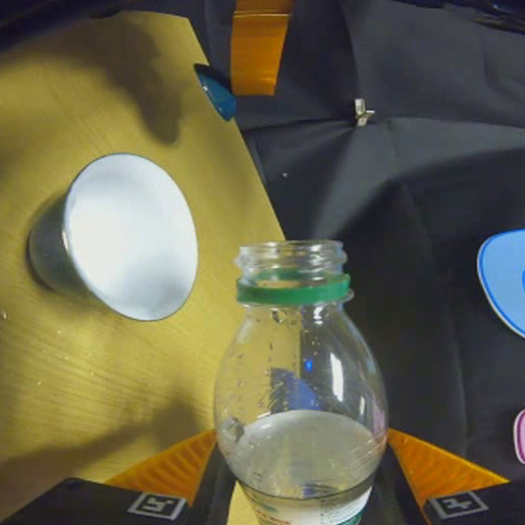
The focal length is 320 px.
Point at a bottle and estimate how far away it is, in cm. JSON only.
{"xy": [299, 383], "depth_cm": 8.8}
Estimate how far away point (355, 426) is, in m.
0.092
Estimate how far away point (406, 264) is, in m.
0.528
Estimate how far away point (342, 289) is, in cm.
8.7
